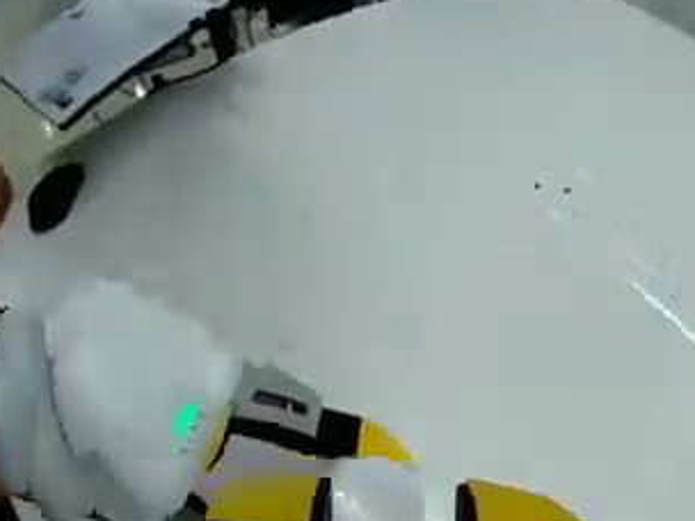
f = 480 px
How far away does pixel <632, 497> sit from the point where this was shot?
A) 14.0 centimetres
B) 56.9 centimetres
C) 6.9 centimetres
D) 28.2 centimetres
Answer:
D
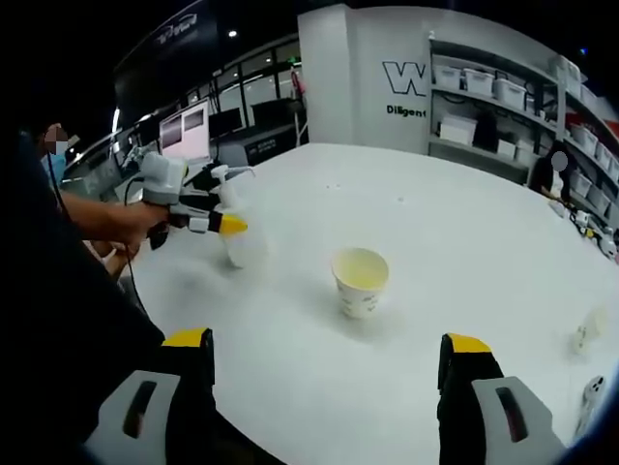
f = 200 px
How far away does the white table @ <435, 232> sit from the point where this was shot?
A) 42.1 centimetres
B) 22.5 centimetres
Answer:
A
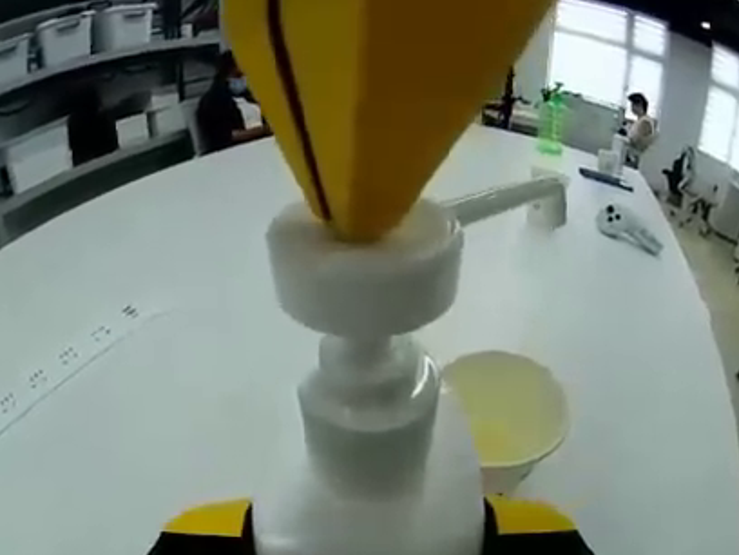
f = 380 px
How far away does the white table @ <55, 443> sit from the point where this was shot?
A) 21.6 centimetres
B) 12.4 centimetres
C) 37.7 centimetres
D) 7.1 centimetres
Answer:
A
